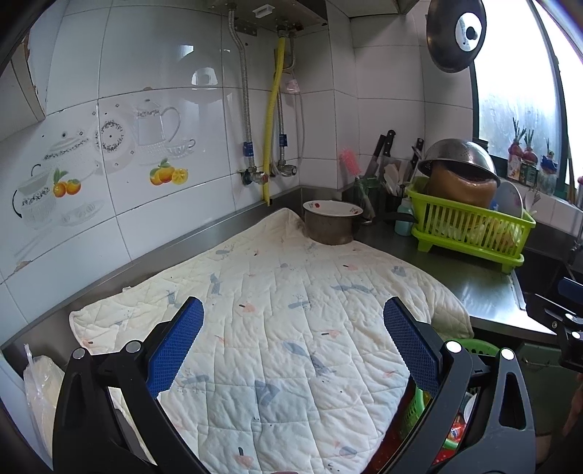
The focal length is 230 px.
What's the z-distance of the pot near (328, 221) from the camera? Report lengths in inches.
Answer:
24.6
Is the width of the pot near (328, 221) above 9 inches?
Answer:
no
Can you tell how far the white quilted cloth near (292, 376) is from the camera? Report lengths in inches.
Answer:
11.7
